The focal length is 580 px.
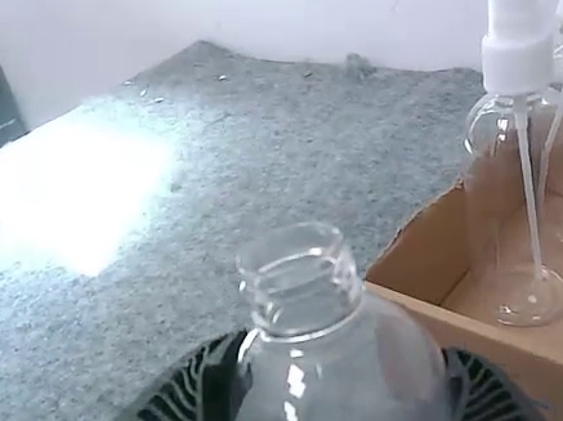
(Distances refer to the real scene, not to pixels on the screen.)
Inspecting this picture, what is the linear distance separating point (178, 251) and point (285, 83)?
0.264 m

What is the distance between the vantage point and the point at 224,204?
0.412 m

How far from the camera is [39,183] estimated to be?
1.720ft

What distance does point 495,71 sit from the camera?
19.7cm

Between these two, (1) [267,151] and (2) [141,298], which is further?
(1) [267,151]

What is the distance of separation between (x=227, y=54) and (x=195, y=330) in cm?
45.3

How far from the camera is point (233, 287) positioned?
1.080ft

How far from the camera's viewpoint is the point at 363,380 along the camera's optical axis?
110mm

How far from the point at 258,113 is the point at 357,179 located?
6.78 inches

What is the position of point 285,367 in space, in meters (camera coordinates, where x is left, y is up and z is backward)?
(-0.001, -0.031, -0.114)

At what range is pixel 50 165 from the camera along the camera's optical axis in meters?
0.553

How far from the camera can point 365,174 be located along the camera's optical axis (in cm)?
39.4

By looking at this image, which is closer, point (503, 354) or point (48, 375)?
point (503, 354)

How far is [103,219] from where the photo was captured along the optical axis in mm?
440

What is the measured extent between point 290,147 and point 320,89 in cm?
10.8

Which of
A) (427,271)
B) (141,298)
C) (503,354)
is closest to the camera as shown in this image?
(503,354)

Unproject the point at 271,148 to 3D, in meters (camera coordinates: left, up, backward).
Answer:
(0.008, 0.049, -0.465)

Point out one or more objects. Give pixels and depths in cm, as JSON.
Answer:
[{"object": "bottle", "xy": [333, 380], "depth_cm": 11.1}]
